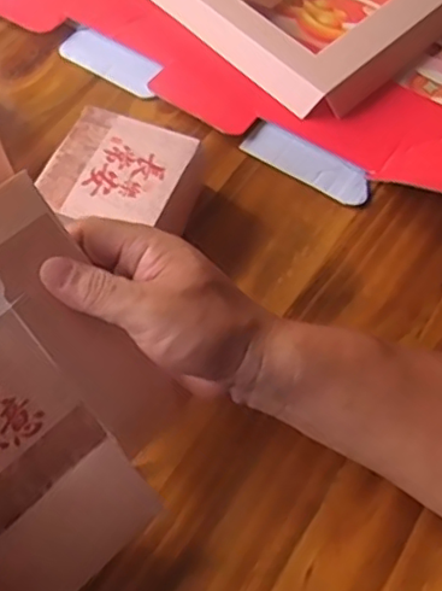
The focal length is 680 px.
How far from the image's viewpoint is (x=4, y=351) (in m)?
0.335

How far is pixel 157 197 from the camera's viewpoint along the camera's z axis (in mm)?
423

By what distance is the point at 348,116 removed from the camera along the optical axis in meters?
0.498

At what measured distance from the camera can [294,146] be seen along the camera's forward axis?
1.640ft

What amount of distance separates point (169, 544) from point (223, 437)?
0.064 m

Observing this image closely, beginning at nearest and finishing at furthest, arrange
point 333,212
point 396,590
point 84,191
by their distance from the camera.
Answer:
point 396,590
point 84,191
point 333,212

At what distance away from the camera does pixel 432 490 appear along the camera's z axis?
1.178ft

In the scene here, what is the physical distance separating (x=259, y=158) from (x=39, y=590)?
309mm

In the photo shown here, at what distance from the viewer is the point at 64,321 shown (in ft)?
1.145

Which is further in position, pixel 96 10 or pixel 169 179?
pixel 96 10

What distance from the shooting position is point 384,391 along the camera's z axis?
34.5cm

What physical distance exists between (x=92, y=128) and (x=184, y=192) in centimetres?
8.0

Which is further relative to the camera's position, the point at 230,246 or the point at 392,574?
the point at 230,246

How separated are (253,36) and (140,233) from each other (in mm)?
234

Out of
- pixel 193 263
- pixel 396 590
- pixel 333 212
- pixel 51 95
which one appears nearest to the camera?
pixel 193 263

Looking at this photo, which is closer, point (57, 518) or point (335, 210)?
point (57, 518)

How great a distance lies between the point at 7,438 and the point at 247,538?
0.478 ft

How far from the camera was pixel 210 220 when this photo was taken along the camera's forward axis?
0.478 meters

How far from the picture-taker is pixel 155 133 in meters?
0.445

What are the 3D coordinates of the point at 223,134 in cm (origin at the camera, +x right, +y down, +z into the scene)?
(0.2, -12.1, 49.9)

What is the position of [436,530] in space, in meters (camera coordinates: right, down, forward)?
(0.118, 0.125, 0.389)

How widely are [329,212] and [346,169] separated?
0.125 ft

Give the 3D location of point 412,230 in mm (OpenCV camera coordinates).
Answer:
(133, -46, 471)
